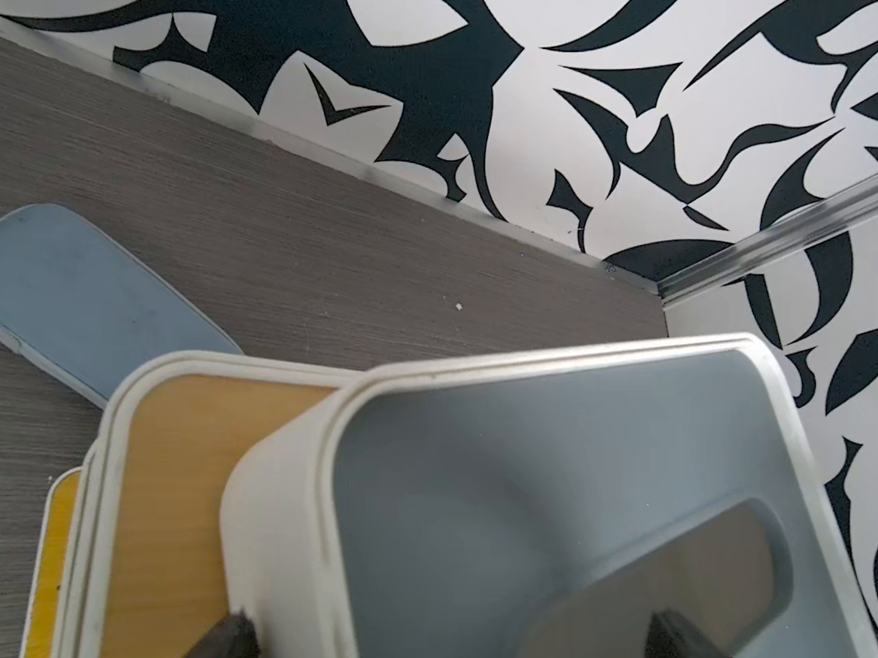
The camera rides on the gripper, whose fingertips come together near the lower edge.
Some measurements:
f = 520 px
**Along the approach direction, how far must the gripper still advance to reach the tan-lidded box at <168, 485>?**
1.3 inches or so.

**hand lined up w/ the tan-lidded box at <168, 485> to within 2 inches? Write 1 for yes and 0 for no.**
0

